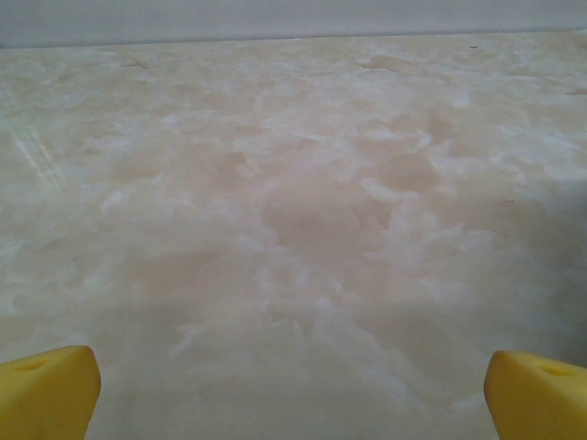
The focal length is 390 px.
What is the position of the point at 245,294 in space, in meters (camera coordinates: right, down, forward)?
(-0.023, 0.035, 0.185)

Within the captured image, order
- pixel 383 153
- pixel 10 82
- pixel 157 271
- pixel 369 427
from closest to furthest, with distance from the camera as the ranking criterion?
1. pixel 369 427
2. pixel 157 271
3. pixel 383 153
4. pixel 10 82

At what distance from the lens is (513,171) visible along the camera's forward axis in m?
0.241

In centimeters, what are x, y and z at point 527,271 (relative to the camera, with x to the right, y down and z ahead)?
(11.5, 2.5, 19.1)

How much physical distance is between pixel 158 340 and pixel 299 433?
72 mm

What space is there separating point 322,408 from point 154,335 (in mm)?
79

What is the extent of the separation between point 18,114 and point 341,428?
31.7cm

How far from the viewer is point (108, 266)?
196mm

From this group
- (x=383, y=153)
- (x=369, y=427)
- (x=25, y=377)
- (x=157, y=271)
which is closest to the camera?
(x=25, y=377)

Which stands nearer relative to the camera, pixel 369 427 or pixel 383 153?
pixel 369 427

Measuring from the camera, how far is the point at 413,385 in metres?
0.155

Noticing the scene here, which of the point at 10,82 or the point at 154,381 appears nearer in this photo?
the point at 154,381

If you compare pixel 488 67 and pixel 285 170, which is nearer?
pixel 285 170

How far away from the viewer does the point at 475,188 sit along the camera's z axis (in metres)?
0.232

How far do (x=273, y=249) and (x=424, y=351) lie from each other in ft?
0.282

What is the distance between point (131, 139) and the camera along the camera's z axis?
0.885ft

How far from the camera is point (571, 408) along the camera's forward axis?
0.221 feet

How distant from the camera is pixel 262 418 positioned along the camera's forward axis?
0.147 metres

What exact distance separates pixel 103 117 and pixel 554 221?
11.98 inches

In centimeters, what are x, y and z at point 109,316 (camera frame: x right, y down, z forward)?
(-8.5, 4.4, 17.7)

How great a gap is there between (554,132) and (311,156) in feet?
0.555

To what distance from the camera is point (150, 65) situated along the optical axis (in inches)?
13.63

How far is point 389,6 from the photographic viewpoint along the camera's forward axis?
40.2 centimetres
